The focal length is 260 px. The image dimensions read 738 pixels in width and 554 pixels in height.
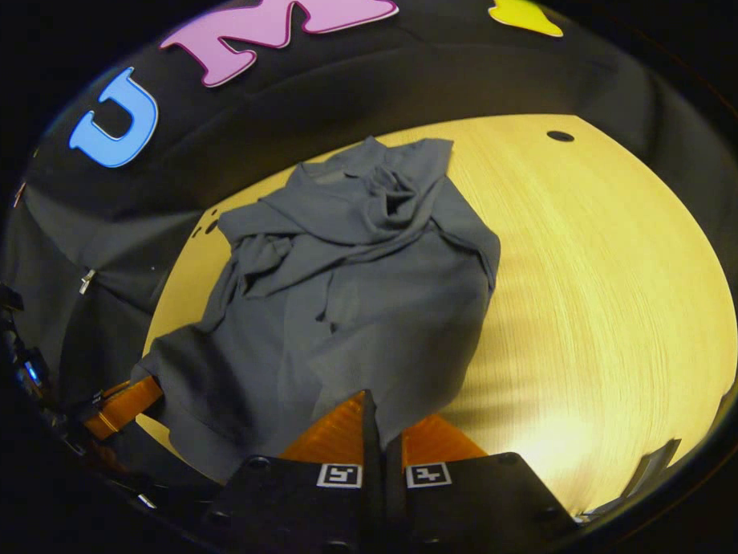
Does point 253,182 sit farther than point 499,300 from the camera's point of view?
Yes

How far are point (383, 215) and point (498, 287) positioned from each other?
134 millimetres

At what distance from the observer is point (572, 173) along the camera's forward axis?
249mm

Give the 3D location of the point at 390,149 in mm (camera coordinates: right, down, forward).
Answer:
(37, -263, 415)

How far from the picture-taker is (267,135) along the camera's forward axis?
0.44m

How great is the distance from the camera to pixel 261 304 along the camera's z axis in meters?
0.31

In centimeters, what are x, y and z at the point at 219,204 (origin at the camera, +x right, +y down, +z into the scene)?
(-46.6, -26.0, 67.5)

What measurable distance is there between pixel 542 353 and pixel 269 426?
269 mm

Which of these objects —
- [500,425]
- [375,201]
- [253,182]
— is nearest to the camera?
[500,425]

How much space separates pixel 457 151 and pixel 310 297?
1.145ft

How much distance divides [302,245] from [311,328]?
0.13 meters

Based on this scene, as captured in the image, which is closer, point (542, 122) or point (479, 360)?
point (479, 360)

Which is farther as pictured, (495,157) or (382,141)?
(382,141)

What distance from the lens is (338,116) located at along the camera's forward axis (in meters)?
0.42

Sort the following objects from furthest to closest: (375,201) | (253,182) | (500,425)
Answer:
(253,182), (375,201), (500,425)

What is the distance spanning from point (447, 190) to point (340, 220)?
0.14 m

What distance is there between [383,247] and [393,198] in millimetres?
60

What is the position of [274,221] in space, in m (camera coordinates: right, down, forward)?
(-0.137, -0.093, 0.349)

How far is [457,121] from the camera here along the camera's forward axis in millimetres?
430

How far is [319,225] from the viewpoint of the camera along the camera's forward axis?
12.59 inches

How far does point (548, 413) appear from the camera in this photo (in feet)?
0.44

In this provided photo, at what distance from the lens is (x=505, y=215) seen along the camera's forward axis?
0.843ft

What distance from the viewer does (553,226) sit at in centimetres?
22.2
